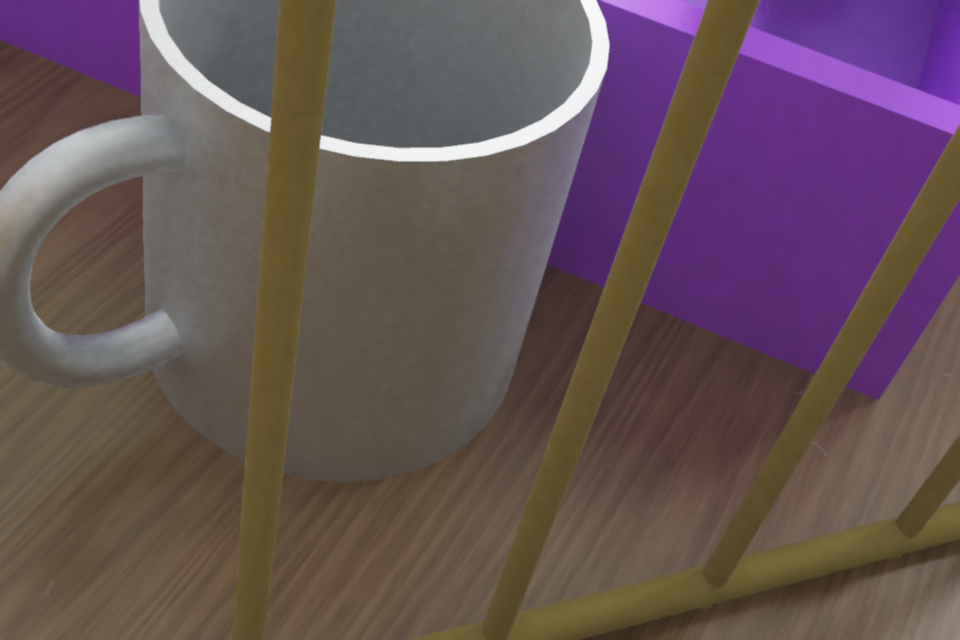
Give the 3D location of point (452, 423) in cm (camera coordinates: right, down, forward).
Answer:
(-0.6, 2.1, 26.6)

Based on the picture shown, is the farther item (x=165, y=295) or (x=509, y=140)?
(x=165, y=295)

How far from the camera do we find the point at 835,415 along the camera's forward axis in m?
0.30

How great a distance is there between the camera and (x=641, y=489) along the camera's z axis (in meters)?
0.28

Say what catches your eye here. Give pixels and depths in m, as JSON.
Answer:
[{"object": "mug", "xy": [383, 223], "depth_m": 0.213}]

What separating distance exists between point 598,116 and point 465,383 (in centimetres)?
7.0

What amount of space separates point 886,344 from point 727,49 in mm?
173

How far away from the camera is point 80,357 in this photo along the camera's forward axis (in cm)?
24.1

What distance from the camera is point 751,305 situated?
0.30 m

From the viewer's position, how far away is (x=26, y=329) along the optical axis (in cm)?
22.4

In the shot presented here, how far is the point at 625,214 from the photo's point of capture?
30.1 centimetres

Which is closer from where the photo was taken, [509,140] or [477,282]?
[509,140]

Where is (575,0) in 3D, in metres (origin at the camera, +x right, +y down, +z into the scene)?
(0.018, -0.060, 0.244)

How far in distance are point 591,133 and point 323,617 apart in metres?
0.12

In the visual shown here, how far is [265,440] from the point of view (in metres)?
0.17

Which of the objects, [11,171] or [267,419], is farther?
[11,171]

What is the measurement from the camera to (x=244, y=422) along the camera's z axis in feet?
0.84

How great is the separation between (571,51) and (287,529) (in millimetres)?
108
